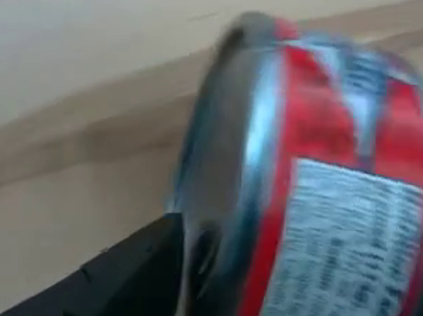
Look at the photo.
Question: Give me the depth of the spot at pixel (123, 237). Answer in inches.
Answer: 5.5 in.

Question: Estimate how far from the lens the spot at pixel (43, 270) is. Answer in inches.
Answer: 5.3 in.

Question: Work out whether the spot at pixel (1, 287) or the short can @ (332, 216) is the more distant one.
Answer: The spot at pixel (1, 287).

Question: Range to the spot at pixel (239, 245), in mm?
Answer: 68 mm.

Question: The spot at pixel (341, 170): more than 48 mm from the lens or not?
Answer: Yep.

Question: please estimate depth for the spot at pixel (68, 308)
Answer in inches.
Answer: 2.5 in.

